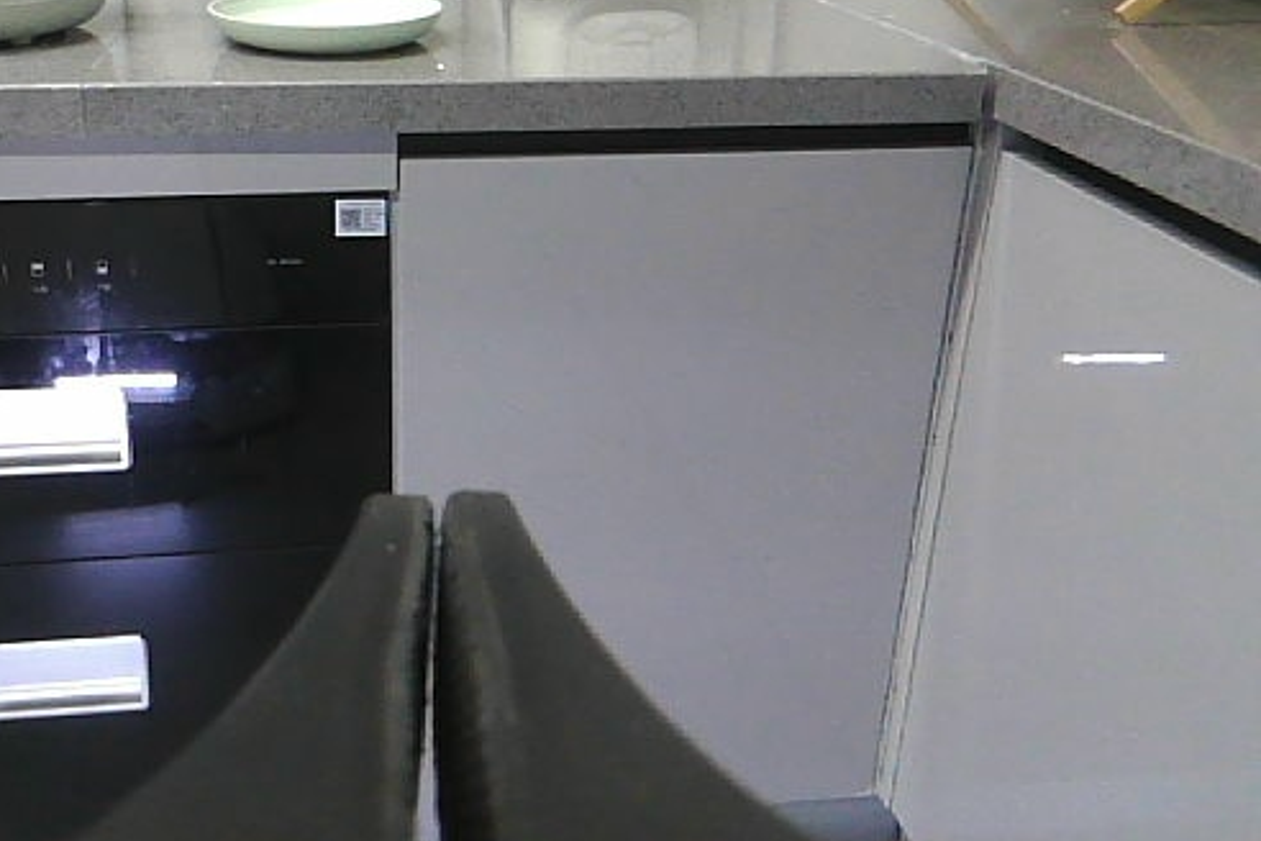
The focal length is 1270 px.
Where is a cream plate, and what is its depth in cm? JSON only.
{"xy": [239, 14], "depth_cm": 111.8}
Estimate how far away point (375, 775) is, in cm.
7.2
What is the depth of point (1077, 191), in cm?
90.2
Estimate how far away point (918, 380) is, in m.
1.094
